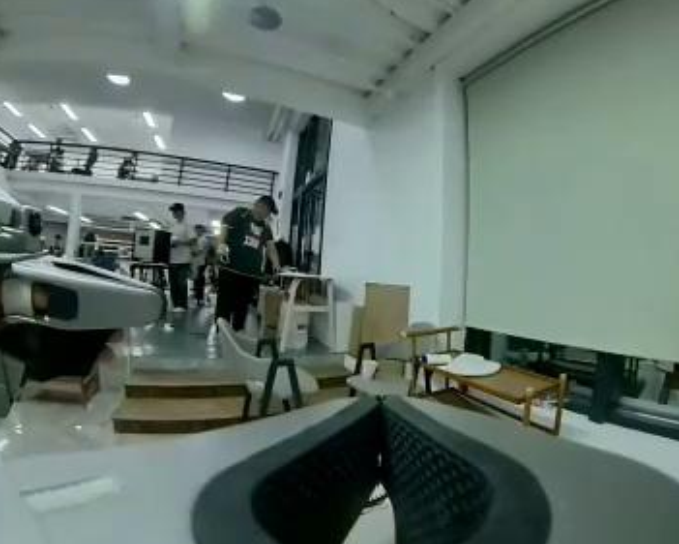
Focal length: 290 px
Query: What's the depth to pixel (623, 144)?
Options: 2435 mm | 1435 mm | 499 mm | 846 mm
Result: 846 mm
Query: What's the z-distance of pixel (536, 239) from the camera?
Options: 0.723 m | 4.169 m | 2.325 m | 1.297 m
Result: 1.297 m
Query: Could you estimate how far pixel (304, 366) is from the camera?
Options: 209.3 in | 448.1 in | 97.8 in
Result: 97.8 in
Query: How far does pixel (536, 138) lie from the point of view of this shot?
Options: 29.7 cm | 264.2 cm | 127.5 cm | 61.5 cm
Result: 127.5 cm
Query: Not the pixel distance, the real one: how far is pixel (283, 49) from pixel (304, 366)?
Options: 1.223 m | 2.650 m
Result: 2.650 m
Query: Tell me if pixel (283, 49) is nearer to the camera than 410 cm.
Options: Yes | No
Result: Yes
